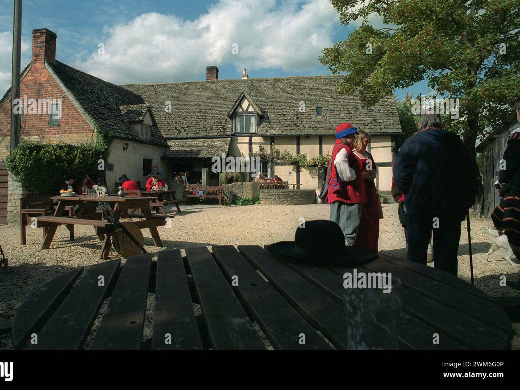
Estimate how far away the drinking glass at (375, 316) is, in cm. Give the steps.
Edges: (390, 273), (390, 350)
Physical size ≈ 19.4 cm
Size in pixels = 350 − 273 = 77 px
Focal length ≈ 390 px
Distance = focal length × physical size / size in pixels = 390 × 19.4 / 77 = 98.3 cm
